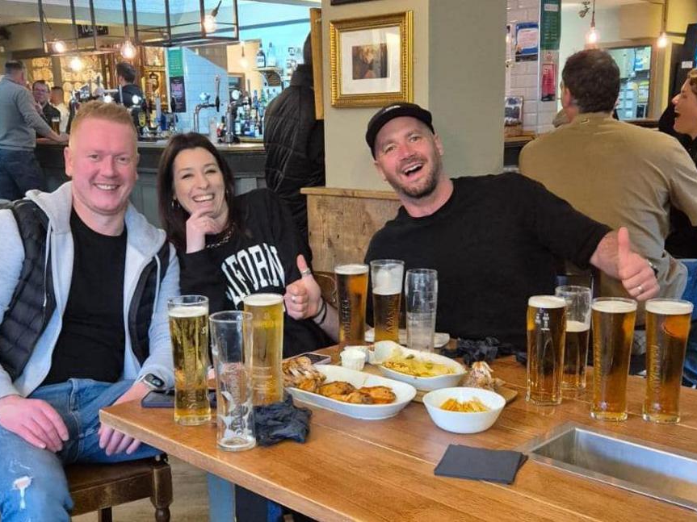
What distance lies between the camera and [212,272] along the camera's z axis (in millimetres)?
2136

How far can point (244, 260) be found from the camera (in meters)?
2.27

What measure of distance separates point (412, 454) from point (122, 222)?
4.11 feet

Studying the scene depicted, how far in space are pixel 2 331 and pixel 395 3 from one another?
1.98 metres

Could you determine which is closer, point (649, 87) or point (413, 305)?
point (413, 305)

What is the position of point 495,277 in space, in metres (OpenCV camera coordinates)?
(0.43, 0.05, 2.21)

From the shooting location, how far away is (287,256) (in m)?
2.31

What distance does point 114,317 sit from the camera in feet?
6.88

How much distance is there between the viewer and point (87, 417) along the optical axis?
1933 mm

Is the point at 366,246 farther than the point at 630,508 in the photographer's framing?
Yes

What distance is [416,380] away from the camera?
4.98 feet

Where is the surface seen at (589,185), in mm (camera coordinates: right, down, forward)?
(888, -280, 2772)

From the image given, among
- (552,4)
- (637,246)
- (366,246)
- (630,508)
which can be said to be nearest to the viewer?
(630,508)

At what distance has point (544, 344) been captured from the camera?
1425mm

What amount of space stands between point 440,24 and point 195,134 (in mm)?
1263

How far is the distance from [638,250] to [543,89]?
3289 millimetres

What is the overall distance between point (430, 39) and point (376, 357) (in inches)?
68.4

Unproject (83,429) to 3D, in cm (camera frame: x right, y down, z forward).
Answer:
(-66, 42, 192)

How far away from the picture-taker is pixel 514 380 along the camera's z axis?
1.59 m

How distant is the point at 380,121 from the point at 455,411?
120 cm

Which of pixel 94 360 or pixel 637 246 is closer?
pixel 94 360

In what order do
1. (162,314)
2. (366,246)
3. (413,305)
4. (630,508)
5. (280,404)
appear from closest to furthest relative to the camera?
(630,508) < (280,404) < (413,305) < (162,314) < (366,246)

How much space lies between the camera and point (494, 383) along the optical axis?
150cm
